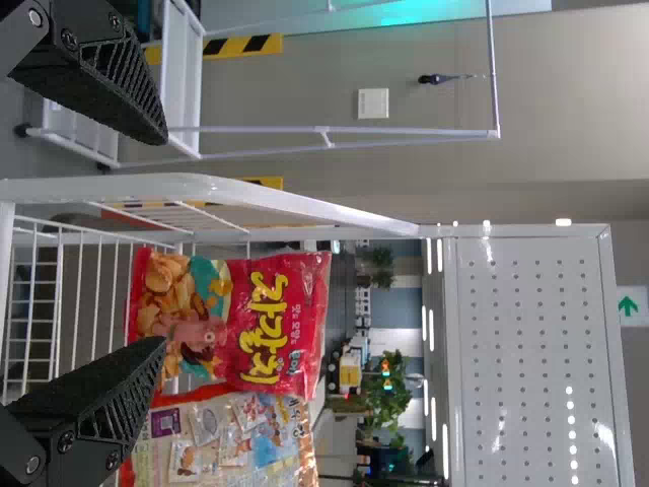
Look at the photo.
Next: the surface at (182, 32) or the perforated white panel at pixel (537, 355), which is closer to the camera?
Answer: perforated white panel at pixel (537, 355)
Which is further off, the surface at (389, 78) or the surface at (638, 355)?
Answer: surface at (638, 355)
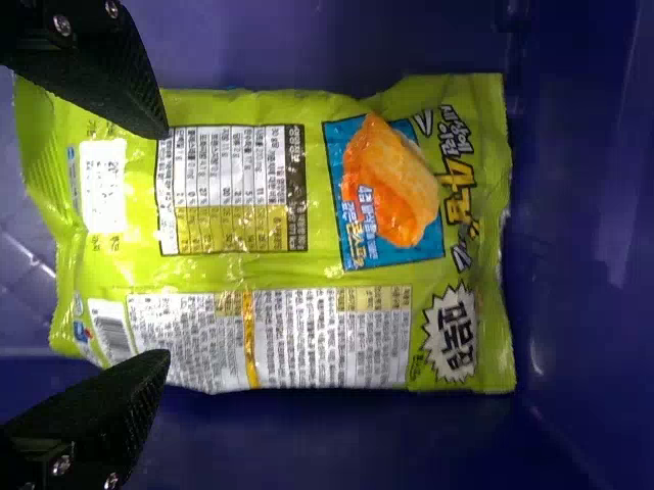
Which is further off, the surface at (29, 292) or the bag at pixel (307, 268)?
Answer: surface at (29, 292)
